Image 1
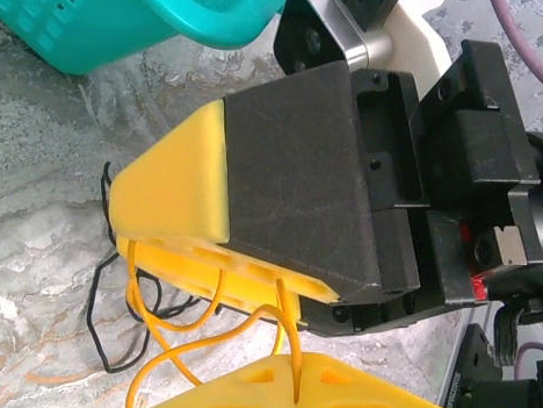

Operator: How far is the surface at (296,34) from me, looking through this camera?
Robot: 17.4 cm
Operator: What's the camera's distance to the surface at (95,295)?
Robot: 20.5 cm
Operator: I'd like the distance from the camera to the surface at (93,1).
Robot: 16.9 cm
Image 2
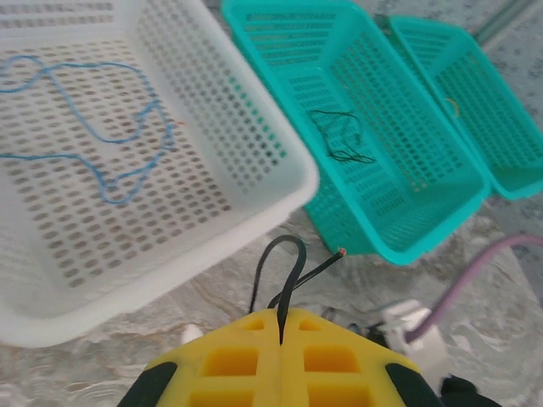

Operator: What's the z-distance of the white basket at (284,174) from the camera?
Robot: 32.7 cm
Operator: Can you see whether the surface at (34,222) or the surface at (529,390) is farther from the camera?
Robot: the surface at (529,390)
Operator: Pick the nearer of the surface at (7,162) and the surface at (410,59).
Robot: the surface at (7,162)
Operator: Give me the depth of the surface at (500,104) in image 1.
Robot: 10.8 cm
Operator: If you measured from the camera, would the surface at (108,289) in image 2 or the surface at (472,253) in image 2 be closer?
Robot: the surface at (108,289) in image 2
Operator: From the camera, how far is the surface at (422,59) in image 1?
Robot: 14.8 cm
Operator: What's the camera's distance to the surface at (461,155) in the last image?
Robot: 45.9 cm
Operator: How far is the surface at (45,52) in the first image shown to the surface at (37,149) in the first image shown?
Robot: 4.5 cm
